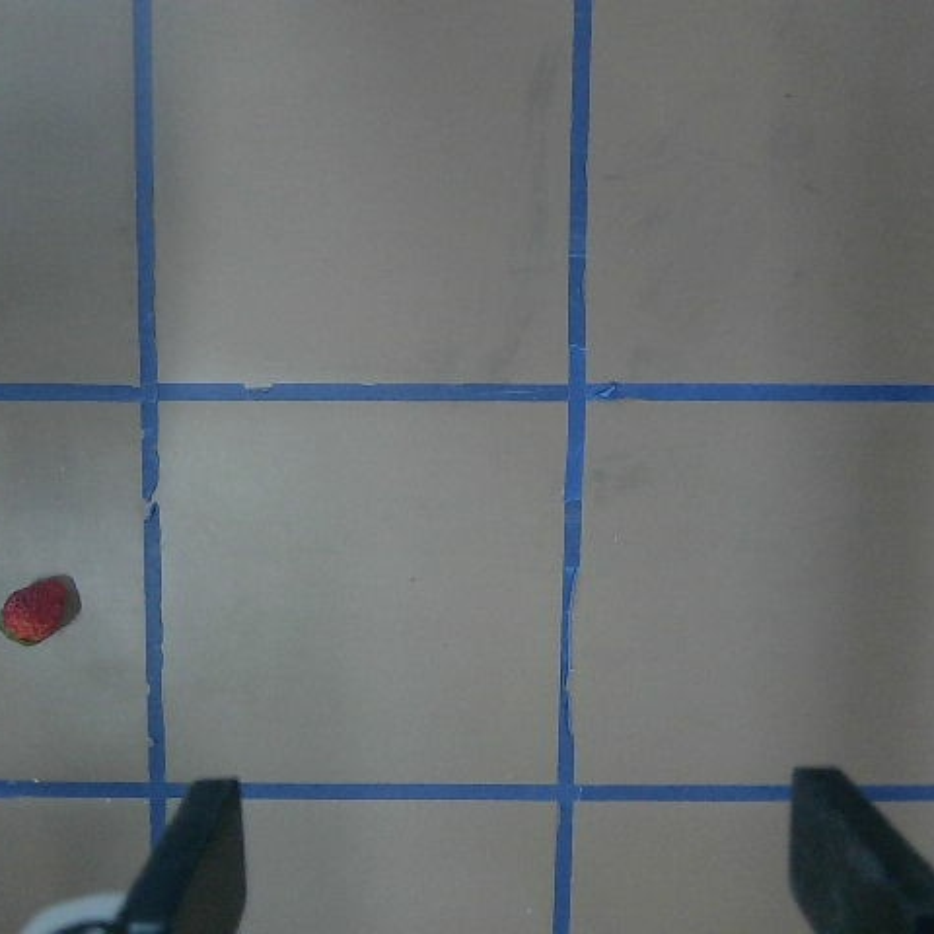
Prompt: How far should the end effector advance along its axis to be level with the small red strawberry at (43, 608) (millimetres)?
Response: ~339 mm.

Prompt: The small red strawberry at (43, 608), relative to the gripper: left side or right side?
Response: Left.

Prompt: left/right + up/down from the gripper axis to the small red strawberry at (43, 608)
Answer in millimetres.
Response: Left: 239 mm and down: 55 mm.

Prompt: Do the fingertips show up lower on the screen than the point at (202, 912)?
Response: No.

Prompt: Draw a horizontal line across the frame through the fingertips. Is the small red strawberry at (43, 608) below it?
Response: No.

